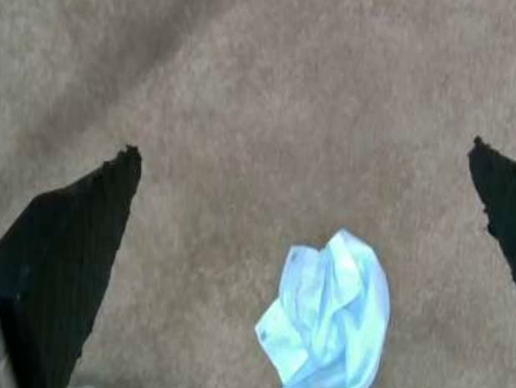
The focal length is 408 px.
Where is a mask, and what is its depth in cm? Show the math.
Pixel: (328, 327)
Edge pixels: (260, 345), (390, 308)
Size in the image = sqrt((390 - 260)**2 + (345 - 308)**2) = 135 px
Physical size ~ 11.3 cm
Depth = focal length * physical size / size in the image = 408 * 11.3 / 135 = 34.2 cm
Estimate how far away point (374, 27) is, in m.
0.352
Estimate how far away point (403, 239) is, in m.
0.322
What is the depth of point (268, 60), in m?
0.388
